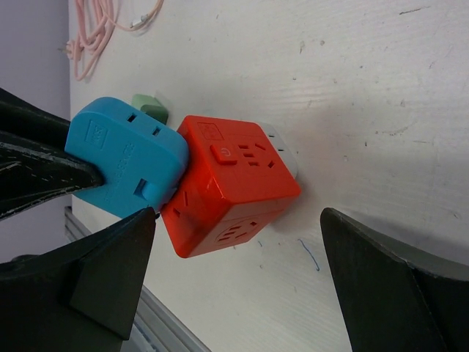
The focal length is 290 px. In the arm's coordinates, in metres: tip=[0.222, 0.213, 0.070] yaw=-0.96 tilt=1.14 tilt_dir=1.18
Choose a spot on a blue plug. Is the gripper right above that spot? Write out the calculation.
Blue plug: pixel (141, 157)
Spot straight below the gripper: (237, 215)
Error right in the image: about -0.025 m
Error up in the image: about 0.029 m
Image right, in the arm's axes = (cos(yaw), sin(yaw)) = (cos(-0.96), sin(-0.96)) = (0.574, -0.819)
Image up, in the arm's axes = (-sin(yaw), cos(yaw)) = (0.819, 0.574)
Move = error right * image right + error up * image up = -0.025 * (0.574, -0.819) + 0.029 * (0.819, 0.574) = (0.009, 0.037) m
New position = tip + move = (0.222, 0.213) + (0.009, 0.037) = (0.231, 0.250) m
Length of the move = sqrt(0.009^2 + 0.037^2) = 0.038 m
Lined up (within 0.02 m)? 0.038 >= 0.02, so no
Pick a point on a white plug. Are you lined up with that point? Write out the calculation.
White plug: pixel (287, 157)
Spot straight below the gripper: (237, 215)
Error right in the image: about -0.010 m, ignoring height (the point only appears right of the landing spot because of the viewpoint)
Error up in the image: about 0.033 m
Image right, in the arm's axes = (cos(yaw), sin(yaw)) = (cos(-0.96), sin(-0.96)) = (0.574, -0.819)
Image up, in the arm's axes = (-sin(yaw), cos(yaw)) = (0.819, 0.574)
Move = error right * image right + error up * image up = -0.010 * (0.574, -0.819) + 0.033 * (0.819, 0.574) = (0.021, 0.027) m
New position = tip + move = (0.222, 0.213) + (0.021, 0.027) = (0.243, 0.240) m
Length of the move = sqrt(0.021^2 + 0.027^2) = 0.034 m
Lined up (within 0.02 m)? 0.034 >= 0.02, so no
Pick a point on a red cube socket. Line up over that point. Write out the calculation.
Red cube socket: pixel (237, 186)
Spot straight below the gripper: (237, 215)
Error right in the image: about 0.005 m
Error up in the image: about 0.015 m
Image right, in the arm's axes = (cos(yaw), sin(yaw)) = (cos(-0.96), sin(-0.96)) = (0.574, -0.819)
Image up, in the arm's axes = (-sin(yaw), cos(yaw)) = (0.819, 0.574)
Move = error right * image right + error up * image up = 0.005 * (0.574, -0.819) + 0.015 * (0.819, 0.574) = (0.015, 0.005) m
New position = tip + move = (0.222, 0.213) + (0.015, 0.005) = (0.237, 0.218) m
Length of the move = sqrt(0.015^2 + 0.005^2) = 0.016 m
Already lined up (within 0.02 m)? 0.016 < 0.02, so yes
